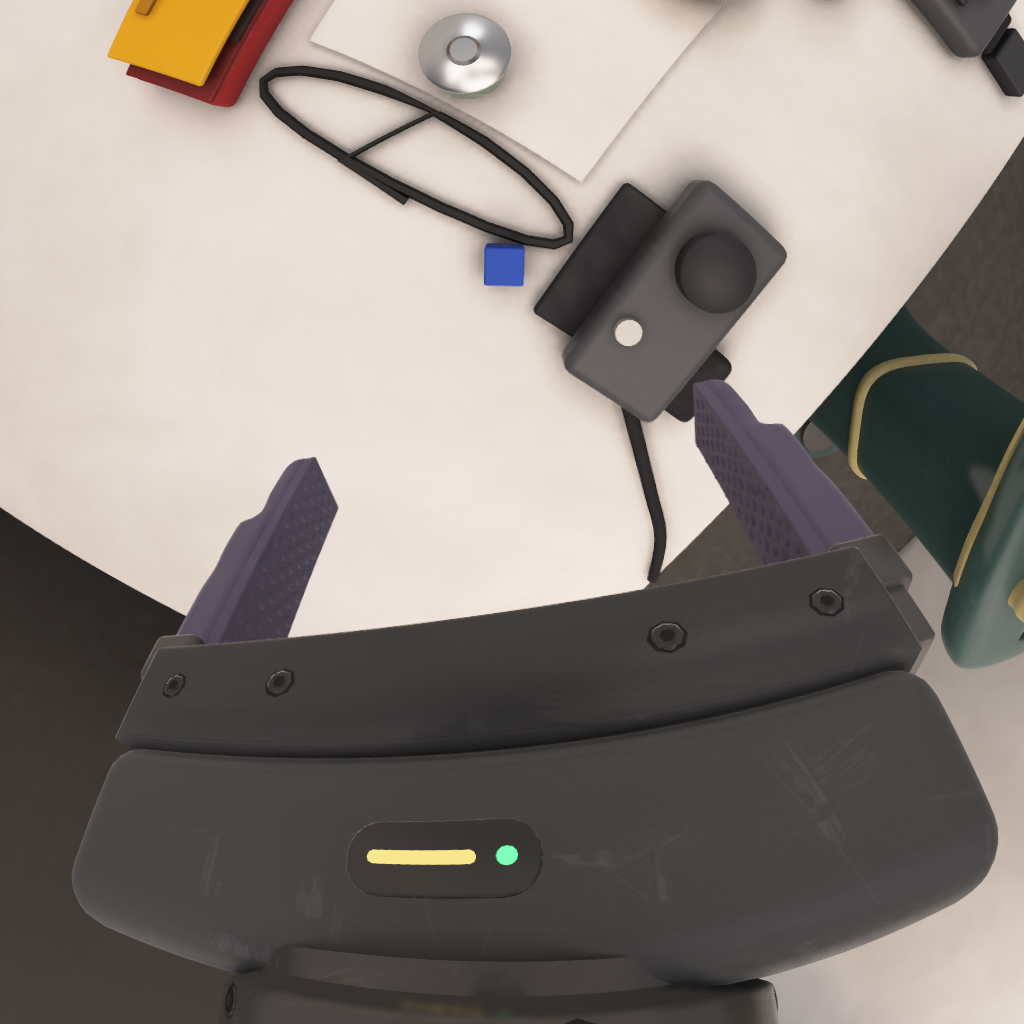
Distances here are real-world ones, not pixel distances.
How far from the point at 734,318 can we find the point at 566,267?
0.158 metres

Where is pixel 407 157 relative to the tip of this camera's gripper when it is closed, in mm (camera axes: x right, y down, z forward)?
(-88, -288, 234)

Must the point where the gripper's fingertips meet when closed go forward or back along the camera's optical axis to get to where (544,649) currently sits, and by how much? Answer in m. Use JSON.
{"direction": "back", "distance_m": 0.090}

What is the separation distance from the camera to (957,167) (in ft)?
1.131

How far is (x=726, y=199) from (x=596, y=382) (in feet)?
0.670

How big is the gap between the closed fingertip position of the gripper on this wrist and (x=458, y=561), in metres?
0.510

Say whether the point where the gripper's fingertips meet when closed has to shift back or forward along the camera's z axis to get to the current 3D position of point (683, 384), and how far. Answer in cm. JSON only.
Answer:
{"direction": "forward", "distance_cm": 32.0}

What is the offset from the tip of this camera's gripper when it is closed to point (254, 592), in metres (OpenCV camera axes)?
(-0.055, 0.037, -0.043)

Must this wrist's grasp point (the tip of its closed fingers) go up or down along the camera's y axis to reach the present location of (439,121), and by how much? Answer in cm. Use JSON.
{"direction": "up", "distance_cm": 31.4}

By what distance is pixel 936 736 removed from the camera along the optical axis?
3.8cm

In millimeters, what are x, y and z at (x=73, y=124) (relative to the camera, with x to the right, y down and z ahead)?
(-456, -403, 311)

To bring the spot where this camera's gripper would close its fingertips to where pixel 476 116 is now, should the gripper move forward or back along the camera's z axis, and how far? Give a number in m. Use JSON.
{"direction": "forward", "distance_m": 0.210}

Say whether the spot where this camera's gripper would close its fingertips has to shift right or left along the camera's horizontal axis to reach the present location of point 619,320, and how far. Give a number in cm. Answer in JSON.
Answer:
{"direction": "right", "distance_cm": 9.5}

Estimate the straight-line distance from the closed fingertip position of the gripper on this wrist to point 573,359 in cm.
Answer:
33.4

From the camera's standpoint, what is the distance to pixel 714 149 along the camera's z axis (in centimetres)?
37.6

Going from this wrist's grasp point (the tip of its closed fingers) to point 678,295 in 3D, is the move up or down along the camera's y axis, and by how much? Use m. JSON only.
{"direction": "up", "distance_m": 0.168}

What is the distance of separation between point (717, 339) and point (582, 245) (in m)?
0.148

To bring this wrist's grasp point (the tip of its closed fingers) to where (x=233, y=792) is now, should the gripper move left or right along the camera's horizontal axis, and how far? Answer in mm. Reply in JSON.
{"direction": "left", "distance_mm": 30}

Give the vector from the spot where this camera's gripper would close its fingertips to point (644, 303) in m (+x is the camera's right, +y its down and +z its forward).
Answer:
(0.116, -0.161, 0.273)

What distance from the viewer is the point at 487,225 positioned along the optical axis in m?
0.416
